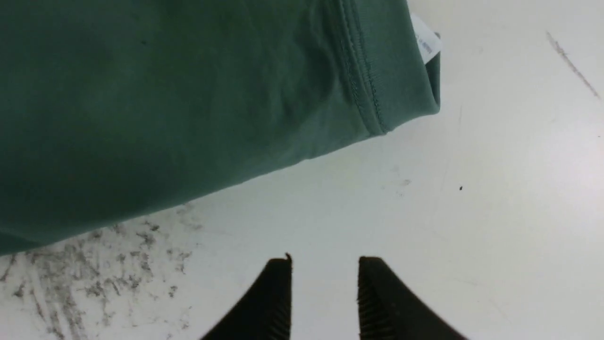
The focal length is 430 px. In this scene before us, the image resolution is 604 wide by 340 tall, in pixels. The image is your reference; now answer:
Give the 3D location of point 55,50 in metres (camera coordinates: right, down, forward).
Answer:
(-0.115, -0.057, 0.193)

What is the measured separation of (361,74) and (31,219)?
16.9cm

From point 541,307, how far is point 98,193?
225mm

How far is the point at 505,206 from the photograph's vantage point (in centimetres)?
21.0

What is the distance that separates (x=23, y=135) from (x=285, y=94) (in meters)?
0.122

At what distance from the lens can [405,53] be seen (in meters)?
0.183

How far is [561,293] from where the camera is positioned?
0.216m

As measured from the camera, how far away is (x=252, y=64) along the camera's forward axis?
19.0 centimetres

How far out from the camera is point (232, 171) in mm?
203

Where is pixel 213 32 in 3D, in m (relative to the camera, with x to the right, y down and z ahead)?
(-0.044, -0.065, 0.192)

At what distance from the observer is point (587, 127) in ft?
0.669

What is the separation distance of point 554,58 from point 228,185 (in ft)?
0.543

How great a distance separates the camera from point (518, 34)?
0.656 feet

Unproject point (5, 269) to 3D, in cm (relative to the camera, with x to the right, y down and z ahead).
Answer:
(-16.0, 4.8, 22.5)

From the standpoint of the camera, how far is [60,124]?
0.198 m

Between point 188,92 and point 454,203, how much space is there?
137 mm

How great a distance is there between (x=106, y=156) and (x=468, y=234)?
17.7cm

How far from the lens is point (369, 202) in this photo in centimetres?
21.2
